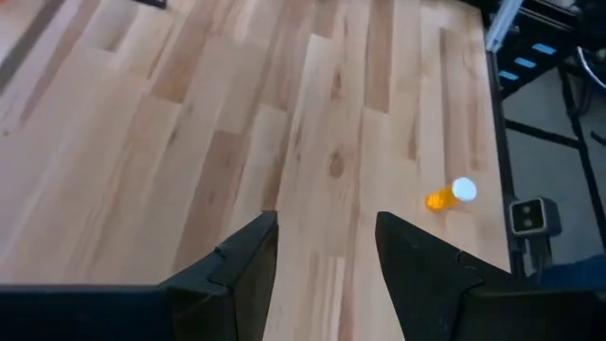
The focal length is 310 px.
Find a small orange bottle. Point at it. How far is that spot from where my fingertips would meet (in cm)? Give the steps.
Where the fingertips would meet: pixel (333, 226), depth ≈ 11.0 cm
Small orange bottle: pixel (459, 192), depth ≈ 34.5 cm
Forward = object depth - fingertip depth = 34.5 - 11.0 = 23.5 cm
Right of the fingertips ≈ 16.5 cm
Down from the fingertips ≈ 0.3 cm
Distance = √(forward² + right² + down²) = √(23.5² + 16.5² + 0.3²) = 28.7 cm
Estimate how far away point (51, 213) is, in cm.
28.5
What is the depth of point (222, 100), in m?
0.375
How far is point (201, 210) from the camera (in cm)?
32.2
